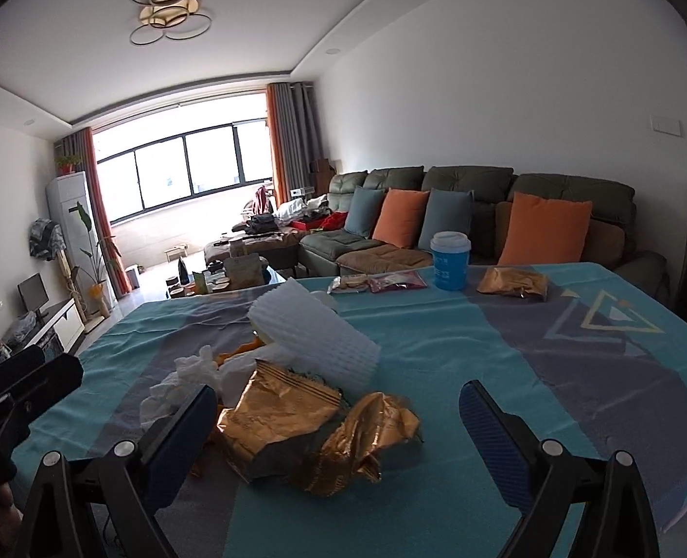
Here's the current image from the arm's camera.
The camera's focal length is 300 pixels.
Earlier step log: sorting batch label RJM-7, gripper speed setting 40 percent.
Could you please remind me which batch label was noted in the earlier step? The batch label noted earlier was RJM-7.
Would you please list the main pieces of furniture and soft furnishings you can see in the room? Sofa, cushions, curtains, cloth-covered table, cabinets
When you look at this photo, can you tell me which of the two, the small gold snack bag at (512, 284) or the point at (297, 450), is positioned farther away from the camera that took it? The small gold snack bag at (512, 284).
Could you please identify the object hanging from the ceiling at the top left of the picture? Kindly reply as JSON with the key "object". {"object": "ceiling light"}
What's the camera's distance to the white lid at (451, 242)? 0.40 m.
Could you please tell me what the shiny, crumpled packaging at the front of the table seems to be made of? It seems to be made of gold-coloured foil.
